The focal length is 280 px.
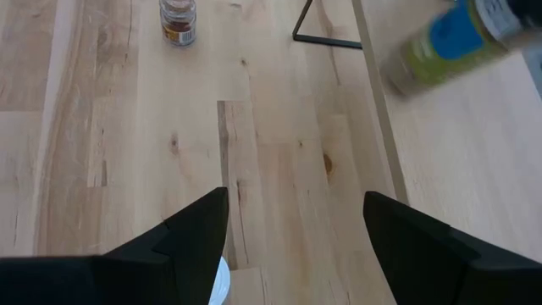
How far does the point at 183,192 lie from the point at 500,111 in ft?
1.06

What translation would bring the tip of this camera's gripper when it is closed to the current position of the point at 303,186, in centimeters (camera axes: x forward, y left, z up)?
(22.7, -2.8, -2.0)

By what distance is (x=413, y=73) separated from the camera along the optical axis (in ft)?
0.66

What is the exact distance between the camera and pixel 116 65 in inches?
12.47

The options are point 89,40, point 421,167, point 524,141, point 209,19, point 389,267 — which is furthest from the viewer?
point 209,19

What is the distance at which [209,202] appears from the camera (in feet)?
0.30

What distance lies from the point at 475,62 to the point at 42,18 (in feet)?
1.39

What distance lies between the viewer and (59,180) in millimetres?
266

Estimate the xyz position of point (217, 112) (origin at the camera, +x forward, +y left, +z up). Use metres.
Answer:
(0.334, 0.067, 0.052)

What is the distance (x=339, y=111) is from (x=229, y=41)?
17.8 centimetres

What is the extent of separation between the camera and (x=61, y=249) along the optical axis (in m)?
0.25

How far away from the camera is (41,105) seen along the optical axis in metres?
0.28

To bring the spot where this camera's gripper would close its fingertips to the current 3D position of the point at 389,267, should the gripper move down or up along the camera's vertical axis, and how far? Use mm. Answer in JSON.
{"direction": "down", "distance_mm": 18}

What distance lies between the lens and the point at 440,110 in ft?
0.77

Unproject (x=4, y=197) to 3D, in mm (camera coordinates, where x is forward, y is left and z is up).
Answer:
(250, 245, -39)

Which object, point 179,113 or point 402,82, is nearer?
point 402,82

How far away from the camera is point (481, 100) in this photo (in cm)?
25.2

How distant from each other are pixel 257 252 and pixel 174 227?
0.24 m

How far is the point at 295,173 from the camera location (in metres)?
0.34

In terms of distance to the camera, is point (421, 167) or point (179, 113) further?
point (179, 113)

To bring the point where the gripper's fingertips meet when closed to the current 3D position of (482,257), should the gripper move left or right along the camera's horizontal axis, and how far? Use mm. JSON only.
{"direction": "right", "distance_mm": 35}

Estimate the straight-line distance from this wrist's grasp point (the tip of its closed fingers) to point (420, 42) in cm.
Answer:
15.9

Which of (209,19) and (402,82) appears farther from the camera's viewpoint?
(209,19)

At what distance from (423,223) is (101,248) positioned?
0.28 metres

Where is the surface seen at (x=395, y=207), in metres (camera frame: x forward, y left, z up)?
(0.089, -0.040, -0.017)

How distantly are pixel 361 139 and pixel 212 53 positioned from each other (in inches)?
9.11

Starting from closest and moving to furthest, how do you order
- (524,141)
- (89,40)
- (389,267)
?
(389,267), (524,141), (89,40)
